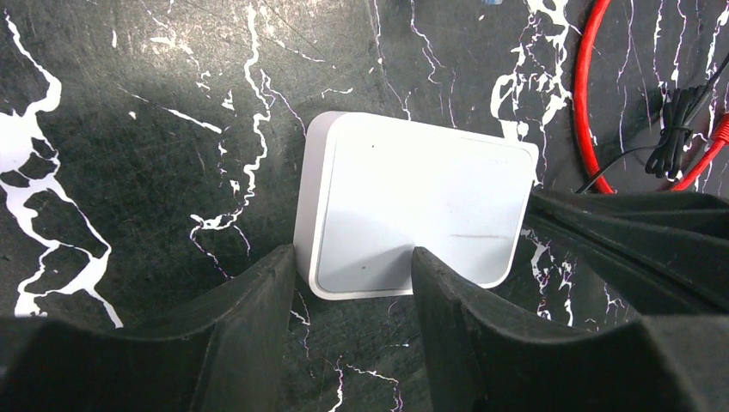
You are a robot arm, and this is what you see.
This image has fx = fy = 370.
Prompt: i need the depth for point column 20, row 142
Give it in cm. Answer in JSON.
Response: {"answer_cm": 10.6}

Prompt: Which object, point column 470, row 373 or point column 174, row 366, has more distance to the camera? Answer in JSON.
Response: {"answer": "point column 470, row 373"}

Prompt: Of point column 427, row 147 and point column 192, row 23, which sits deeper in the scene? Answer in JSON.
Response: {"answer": "point column 427, row 147"}

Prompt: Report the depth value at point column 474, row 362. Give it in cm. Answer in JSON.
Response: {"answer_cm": 6.9}

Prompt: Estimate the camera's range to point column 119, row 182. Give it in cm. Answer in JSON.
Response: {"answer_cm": 11.9}

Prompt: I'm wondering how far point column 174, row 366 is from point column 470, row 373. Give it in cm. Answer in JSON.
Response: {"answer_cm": 5.3}

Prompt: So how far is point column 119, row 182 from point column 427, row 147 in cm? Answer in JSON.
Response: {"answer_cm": 10.6}

